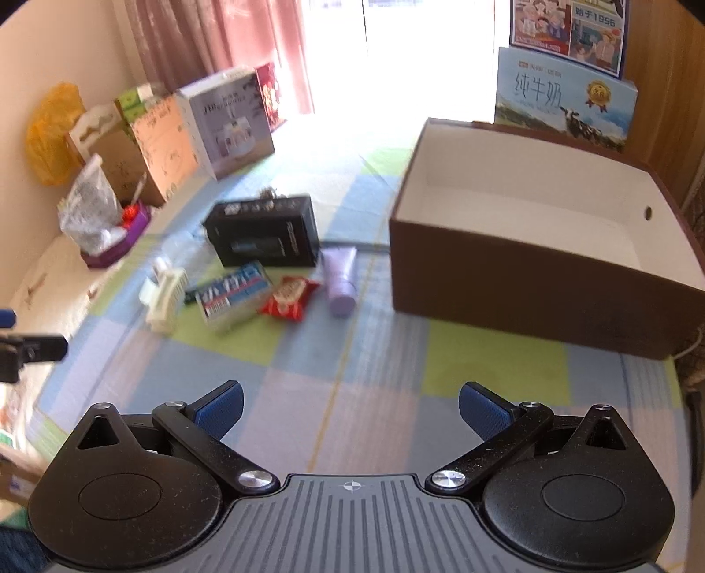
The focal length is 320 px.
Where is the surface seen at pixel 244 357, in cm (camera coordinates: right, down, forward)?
(-10.6, 5.1, 31.8)

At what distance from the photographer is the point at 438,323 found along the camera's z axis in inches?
12.60

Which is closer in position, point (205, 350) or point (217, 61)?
point (205, 350)

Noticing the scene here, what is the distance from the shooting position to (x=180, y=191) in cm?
55.3

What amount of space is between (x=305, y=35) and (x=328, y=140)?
98.3 cm

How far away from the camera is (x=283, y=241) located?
361 mm

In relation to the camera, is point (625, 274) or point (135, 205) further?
point (135, 205)

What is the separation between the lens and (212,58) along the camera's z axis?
1.169 m

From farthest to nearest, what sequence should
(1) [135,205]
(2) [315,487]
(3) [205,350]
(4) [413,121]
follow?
(1) [135,205], (4) [413,121], (3) [205,350], (2) [315,487]

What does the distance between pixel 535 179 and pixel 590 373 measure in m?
0.276

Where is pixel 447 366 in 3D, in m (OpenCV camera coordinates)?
(0.090, 0.055, 0.290)

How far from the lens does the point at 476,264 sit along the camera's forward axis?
24.6cm

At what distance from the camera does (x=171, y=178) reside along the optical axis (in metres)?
1.119

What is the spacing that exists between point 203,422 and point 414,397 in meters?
0.216

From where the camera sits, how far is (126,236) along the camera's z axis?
2.898 feet

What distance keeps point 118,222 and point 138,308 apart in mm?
855

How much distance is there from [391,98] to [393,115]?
107.0cm

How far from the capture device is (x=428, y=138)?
392 mm

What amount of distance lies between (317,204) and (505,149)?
27.9cm

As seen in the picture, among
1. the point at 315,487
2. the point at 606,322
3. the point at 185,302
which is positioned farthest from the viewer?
the point at 185,302

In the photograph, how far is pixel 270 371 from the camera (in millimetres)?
306

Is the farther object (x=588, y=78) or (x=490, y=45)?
(x=490, y=45)

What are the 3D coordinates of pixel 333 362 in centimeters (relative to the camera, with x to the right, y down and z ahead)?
(-1.5, 5.3, 30.6)
